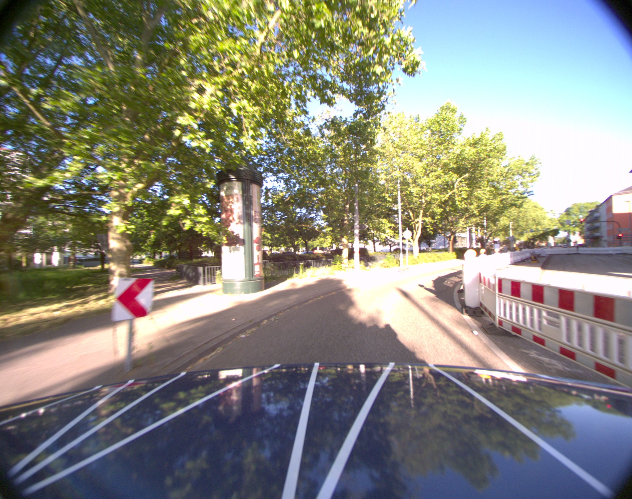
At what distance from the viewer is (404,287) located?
402 inches

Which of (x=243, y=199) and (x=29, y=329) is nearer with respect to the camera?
(x=29, y=329)

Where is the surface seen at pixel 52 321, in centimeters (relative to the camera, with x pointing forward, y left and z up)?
(541, 647, -169)

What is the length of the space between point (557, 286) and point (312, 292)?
36.0 feet

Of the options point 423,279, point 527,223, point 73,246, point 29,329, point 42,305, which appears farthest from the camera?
point 527,223

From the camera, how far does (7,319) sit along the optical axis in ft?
19.5

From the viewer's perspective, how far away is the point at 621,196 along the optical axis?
48.1 m

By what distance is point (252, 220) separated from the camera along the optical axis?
7.97 meters

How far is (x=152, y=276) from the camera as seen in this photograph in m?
17.3

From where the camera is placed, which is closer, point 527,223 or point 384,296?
point 384,296

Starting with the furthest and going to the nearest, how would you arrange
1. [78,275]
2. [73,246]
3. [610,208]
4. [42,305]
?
[610,208]
[73,246]
[78,275]
[42,305]

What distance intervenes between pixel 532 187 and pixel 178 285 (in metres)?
37.7

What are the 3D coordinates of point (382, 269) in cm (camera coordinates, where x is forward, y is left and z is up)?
(1742, -514, -137)

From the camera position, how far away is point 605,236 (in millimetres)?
54927

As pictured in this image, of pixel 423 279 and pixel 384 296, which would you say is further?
pixel 423 279

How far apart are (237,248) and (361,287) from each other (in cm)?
577

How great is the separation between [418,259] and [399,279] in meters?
11.0

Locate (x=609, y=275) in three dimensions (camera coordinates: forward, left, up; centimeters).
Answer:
(1264, -1663, -134)

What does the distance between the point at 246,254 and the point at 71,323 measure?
4.39 m

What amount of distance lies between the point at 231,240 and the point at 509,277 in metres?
14.7

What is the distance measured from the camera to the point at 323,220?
489 inches

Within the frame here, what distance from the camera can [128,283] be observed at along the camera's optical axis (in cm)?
754

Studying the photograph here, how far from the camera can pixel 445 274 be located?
1484cm
